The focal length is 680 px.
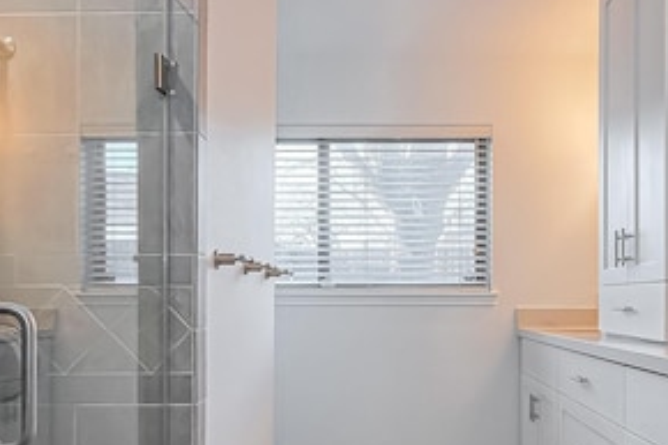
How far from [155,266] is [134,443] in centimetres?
44

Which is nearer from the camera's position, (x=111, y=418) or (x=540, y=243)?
(x=111, y=418)

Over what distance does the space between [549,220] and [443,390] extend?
38.7 inches

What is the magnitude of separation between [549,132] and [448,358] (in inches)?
47.7

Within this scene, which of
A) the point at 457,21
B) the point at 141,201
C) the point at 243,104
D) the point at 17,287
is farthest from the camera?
the point at 457,21

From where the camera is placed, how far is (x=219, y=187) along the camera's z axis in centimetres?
199

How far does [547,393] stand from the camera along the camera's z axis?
2595mm

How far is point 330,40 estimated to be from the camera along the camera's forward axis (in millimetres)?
3322

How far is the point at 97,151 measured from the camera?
5.42 ft

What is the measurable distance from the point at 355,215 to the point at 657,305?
67.6 inches

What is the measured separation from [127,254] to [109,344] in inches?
8.6

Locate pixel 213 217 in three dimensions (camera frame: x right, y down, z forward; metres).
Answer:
(-0.32, 0.00, 1.92)

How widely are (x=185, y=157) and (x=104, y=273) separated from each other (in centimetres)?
36

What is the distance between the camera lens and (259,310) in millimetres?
2442

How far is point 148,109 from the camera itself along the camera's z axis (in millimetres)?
1761

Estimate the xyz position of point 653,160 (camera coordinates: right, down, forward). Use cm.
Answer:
(98, -19, 204)

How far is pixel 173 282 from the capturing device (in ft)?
5.82

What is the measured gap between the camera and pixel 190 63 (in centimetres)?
183

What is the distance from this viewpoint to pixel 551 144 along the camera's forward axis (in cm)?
332

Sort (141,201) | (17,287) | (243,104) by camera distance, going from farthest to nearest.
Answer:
(243,104) > (141,201) > (17,287)

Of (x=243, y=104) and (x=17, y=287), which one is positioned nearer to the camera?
(x=17, y=287)

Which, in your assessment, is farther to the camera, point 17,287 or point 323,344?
point 323,344

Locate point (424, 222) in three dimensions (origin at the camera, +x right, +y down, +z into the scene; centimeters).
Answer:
(46, 1, 337)
